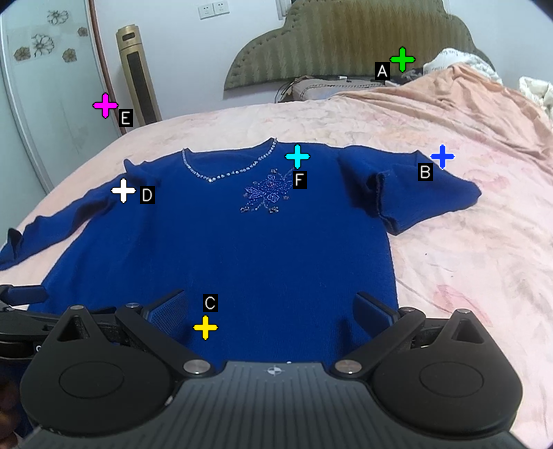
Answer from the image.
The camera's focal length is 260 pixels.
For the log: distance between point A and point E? 189.2 cm.
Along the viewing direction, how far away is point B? 33.6 cm.
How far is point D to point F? 29.9 cm.
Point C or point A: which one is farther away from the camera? Point A.
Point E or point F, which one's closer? Point F.
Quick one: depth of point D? 38.9 cm.
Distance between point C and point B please 40.4 cm.
